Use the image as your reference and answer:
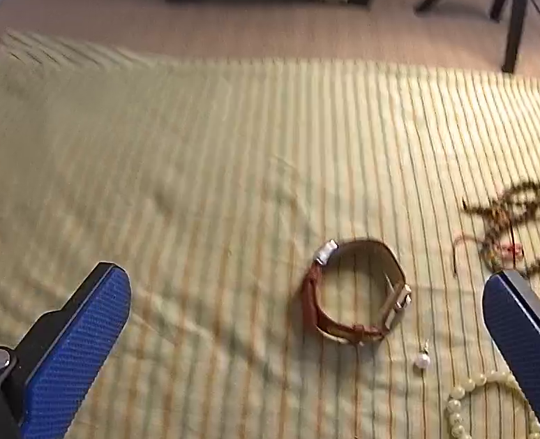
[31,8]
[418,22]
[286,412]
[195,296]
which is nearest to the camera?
[286,412]

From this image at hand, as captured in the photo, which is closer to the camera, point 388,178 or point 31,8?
point 388,178

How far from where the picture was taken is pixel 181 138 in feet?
0.942

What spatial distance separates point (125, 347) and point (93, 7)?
1.074 ft

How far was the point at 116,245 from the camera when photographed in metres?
0.242

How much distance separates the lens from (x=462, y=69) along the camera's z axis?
1.212ft

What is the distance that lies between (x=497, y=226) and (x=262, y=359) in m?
0.176

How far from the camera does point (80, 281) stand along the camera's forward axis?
22.8 cm

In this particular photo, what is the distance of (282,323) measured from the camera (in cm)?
23.0

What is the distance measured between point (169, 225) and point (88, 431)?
0.130 m

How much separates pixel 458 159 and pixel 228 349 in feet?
0.704

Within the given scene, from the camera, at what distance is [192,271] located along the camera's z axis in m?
0.240

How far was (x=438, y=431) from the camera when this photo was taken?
203mm

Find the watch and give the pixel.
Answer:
(356, 299)

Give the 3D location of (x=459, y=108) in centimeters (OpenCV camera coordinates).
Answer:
(16.1, -9.1, 33.1)

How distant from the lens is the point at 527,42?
419 mm

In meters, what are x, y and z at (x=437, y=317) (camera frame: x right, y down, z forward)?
(0.097, 0.061, 0.237)

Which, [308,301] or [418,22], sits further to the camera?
[418,22]
